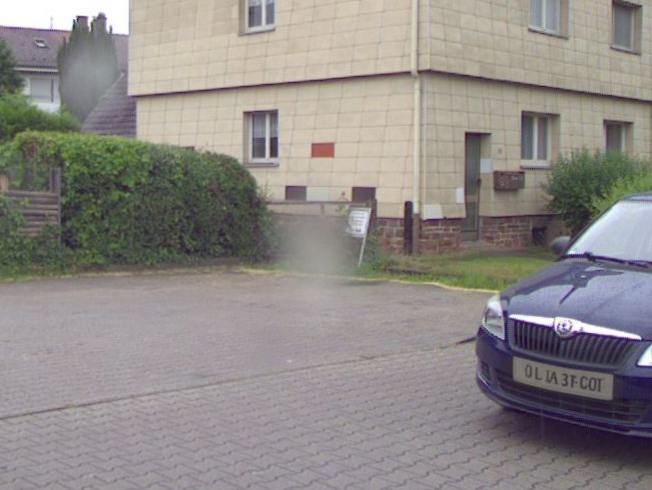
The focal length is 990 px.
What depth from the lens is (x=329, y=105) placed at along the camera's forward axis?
62.8 feet

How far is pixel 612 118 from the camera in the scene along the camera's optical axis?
79.4ft

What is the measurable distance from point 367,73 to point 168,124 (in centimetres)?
562

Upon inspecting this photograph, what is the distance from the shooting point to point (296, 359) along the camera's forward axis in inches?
320

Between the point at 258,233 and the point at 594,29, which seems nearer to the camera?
the point at 258,233

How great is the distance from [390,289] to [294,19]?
736 centimetres

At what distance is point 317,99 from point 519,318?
13.8 meters

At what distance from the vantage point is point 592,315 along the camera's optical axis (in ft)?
18.5

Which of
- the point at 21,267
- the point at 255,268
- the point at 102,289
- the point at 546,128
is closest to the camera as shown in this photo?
the point at 102,289

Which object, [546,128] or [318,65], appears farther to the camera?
[546,128]

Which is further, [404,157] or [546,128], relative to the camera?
[546,128]

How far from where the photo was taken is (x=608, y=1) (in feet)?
74.5

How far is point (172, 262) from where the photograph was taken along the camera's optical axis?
54.6 feet

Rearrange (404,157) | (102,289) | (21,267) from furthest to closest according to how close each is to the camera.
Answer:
(404,157) > (21,267) > (102,289)

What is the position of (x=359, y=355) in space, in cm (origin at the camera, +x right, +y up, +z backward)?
(25, -86, -824)

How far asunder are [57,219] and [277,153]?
24.6ft

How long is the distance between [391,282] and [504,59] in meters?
6.20

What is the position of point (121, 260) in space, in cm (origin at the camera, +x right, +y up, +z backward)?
(-334, -25, -1581)

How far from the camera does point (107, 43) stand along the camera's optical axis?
36.5 m

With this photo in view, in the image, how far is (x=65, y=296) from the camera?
11.6 m

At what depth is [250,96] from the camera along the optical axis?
2048 centimetres

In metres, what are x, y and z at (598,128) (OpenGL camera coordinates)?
(5.89, 2.49, -22.89)

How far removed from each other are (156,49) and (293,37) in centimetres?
411
